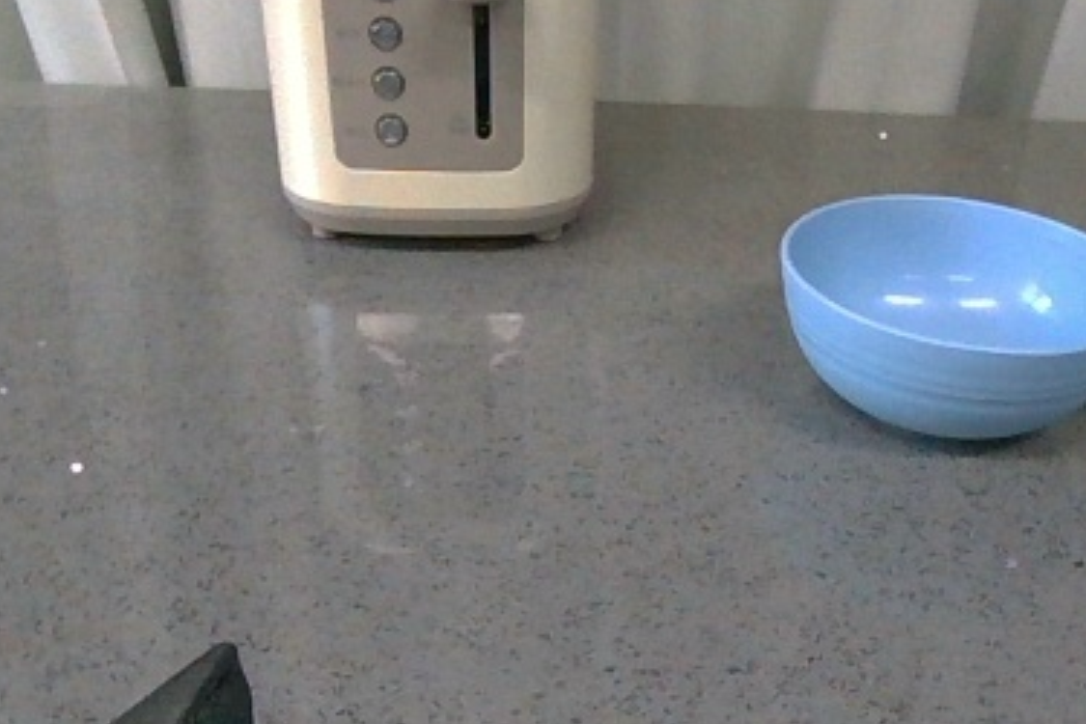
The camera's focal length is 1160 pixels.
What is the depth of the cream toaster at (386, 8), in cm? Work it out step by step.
Real size ≈ 14.5 cm
Endpoints: (262, 7), (598, 11)
Size in the image = √((598 − 262)² + (11 − 7)²) = 336 px
Depth = focal length × real size / size in the image = 1160 × 14.5 / 336 = 50.1 cm
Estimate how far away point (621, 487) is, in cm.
39.8
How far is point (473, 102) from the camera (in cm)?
51.1
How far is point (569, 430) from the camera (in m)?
0.427
